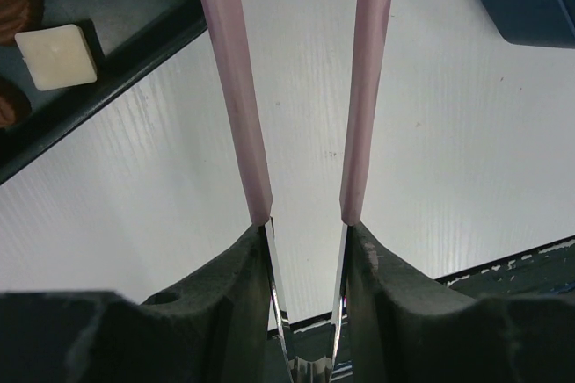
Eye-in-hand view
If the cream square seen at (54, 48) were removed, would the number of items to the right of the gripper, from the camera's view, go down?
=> no
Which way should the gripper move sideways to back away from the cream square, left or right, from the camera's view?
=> right
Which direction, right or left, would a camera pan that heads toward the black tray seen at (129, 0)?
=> left
